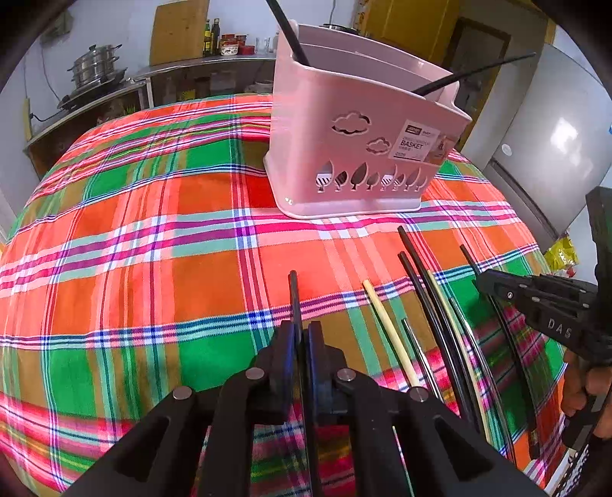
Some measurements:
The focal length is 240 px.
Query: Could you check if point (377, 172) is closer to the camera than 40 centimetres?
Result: Yep.
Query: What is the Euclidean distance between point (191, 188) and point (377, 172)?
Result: Approx. 14.9 centimetres.
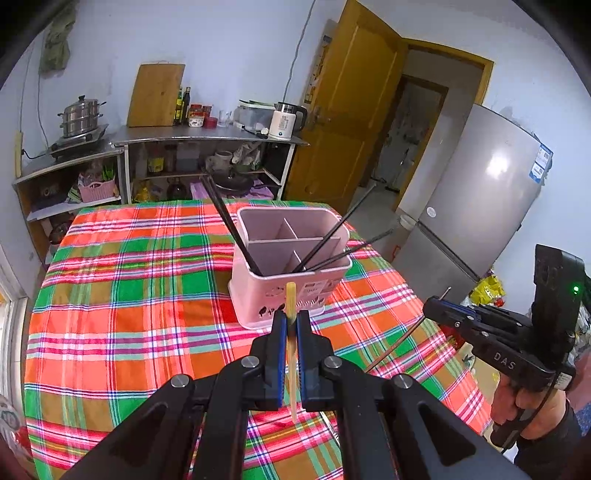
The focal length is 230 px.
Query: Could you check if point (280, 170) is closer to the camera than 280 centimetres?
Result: Yep.
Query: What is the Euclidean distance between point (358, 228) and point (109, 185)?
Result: Approx. 215.8 centimetres.
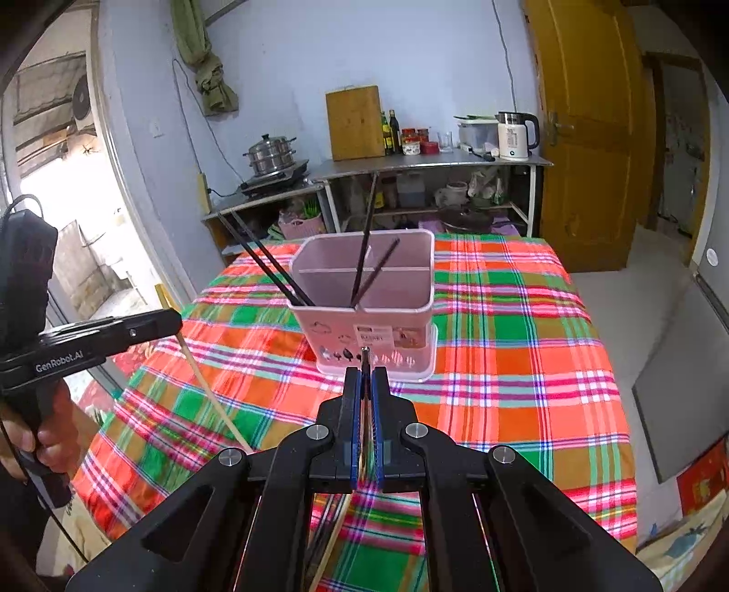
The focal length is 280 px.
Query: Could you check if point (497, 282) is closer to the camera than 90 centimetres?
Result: Yep.
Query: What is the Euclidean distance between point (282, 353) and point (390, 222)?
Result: Approx. 147.9 centimetres.
